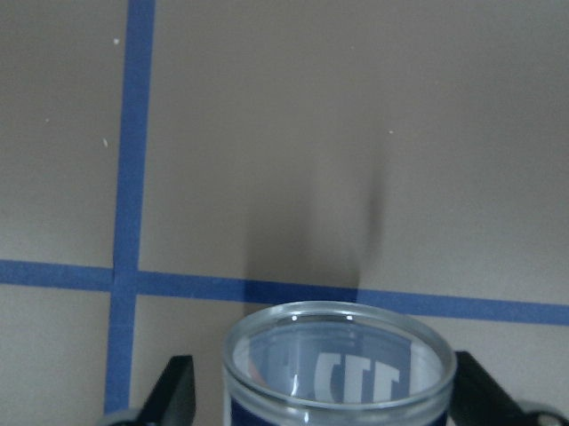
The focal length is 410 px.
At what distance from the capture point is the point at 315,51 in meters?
0.167

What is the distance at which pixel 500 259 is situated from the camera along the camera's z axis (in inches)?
7.33

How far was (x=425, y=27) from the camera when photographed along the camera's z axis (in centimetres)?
17.1

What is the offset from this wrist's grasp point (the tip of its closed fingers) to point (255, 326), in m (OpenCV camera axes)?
(-0.025, -0.010, 0.014)

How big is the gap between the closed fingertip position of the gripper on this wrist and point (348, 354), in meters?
0.024

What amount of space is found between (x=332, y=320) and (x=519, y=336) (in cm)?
9.1

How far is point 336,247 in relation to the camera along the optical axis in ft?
0.583

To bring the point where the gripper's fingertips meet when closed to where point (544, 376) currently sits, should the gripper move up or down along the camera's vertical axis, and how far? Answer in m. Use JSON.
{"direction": "down", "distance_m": 0.020}

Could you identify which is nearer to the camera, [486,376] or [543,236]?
[486,376]

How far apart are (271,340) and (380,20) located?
140 millimetres

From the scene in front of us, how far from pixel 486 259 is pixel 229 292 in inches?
4.54

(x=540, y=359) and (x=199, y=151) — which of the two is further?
(x=540, y=359)

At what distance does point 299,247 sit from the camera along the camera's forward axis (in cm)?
17.6

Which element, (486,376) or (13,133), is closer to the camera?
(486,376)

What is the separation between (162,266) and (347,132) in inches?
3.74

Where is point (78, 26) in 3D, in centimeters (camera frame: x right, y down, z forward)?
(-7.9, -7.2, 15.7)

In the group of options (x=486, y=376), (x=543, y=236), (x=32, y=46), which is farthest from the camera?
(x=543, y=236)

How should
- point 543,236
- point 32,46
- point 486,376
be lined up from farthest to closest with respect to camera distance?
point 543,236 > point 32,46 > point 486,376

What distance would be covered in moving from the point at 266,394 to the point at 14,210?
0.121 metres

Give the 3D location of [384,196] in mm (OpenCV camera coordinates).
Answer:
(42, -8, 177)

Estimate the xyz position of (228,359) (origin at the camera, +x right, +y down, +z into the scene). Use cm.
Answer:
(-2.4, 6.0, 17.0)

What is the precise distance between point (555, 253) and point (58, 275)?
0.712ft

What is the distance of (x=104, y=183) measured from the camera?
165mm

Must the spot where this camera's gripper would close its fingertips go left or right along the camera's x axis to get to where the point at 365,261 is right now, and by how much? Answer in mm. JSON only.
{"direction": "right", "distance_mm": 23}

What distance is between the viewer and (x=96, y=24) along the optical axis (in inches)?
6.21

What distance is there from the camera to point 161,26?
0.160 meters

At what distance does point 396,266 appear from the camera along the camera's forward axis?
18.1 cm
